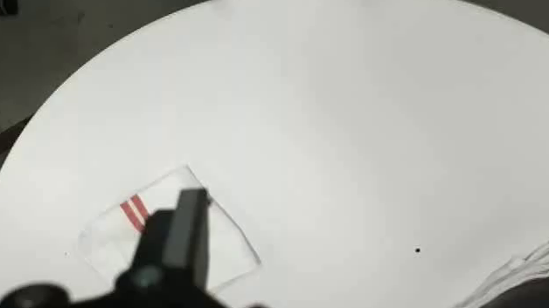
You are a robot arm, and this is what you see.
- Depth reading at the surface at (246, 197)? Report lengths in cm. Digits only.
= 71.9
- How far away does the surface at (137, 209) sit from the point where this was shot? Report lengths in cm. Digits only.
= 75.1
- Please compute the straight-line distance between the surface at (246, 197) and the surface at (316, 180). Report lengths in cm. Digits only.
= 8.4
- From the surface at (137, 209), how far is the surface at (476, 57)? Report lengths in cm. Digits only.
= 41.0
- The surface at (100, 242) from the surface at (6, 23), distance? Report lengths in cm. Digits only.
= 91.6
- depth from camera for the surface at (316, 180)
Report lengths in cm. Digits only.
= 69.2
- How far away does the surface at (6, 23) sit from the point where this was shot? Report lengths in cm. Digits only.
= 147.9
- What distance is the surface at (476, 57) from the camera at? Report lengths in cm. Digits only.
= 62.0
